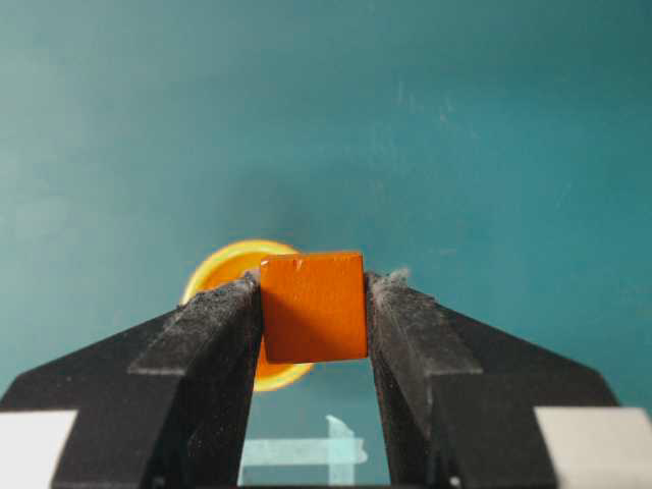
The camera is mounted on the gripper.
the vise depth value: not visible
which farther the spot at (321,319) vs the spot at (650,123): the spot at (650,123)
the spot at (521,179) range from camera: 0.341 metres
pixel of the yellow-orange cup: (228,268)
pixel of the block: (313,305)
